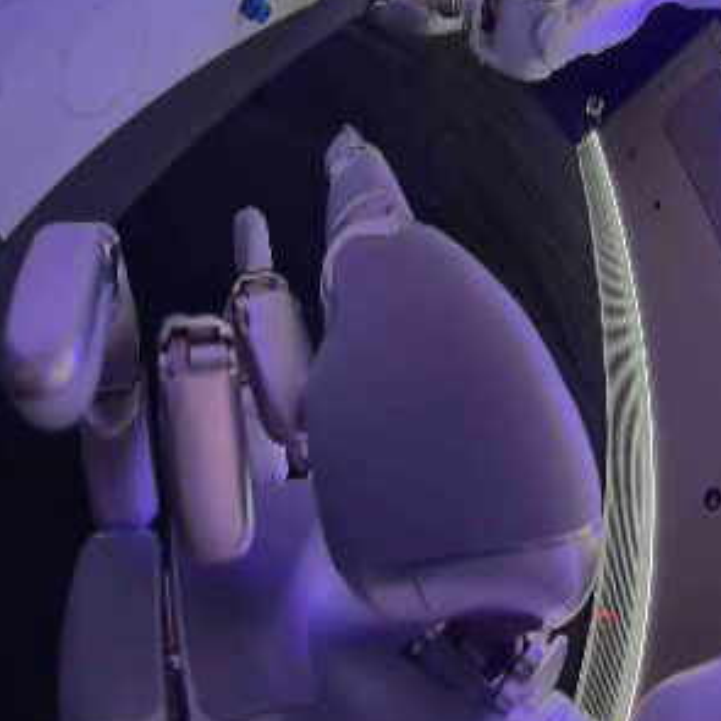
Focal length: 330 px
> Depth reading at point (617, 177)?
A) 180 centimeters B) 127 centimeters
A
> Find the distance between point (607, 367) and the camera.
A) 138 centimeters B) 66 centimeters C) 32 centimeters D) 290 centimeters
A
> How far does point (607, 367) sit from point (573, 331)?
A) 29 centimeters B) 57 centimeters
A
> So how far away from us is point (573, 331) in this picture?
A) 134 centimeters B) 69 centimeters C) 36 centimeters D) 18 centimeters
A
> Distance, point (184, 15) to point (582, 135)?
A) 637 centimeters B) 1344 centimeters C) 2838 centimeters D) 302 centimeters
D
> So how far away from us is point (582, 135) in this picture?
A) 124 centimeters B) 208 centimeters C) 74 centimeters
B
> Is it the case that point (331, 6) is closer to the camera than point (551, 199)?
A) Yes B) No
A
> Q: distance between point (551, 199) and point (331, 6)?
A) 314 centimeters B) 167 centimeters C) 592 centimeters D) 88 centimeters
B
